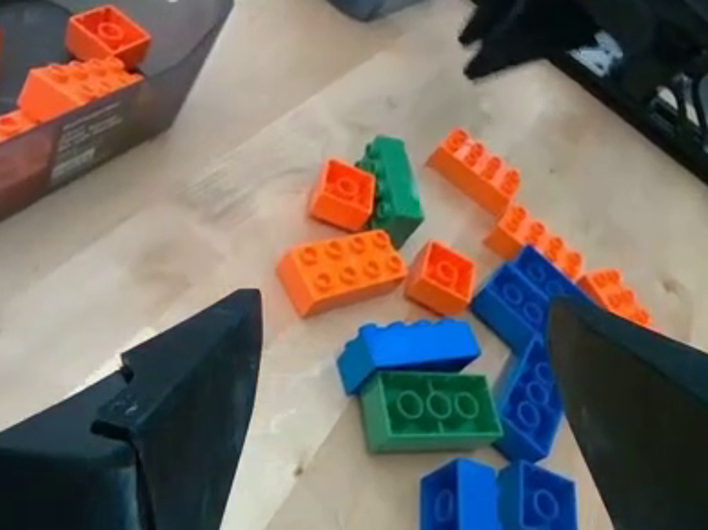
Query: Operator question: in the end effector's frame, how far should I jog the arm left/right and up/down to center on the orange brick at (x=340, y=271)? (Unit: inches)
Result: left: 0.7; down: 2.9
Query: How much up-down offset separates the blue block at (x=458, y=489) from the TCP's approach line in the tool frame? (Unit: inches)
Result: down: 5.4
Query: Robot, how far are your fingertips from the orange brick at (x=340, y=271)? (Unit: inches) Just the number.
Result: 7.8
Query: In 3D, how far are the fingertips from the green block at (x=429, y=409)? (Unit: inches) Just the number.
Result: 7.3
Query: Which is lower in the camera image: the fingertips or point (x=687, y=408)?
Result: point (x=687, y=408)
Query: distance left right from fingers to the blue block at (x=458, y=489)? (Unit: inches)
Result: right: 1.4
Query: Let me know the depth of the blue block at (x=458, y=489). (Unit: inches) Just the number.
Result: 9.8
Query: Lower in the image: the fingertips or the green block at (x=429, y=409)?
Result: the green block at (x=429, y=409)
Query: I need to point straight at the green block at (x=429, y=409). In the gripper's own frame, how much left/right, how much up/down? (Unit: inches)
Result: right: 1.0; down: 4.8
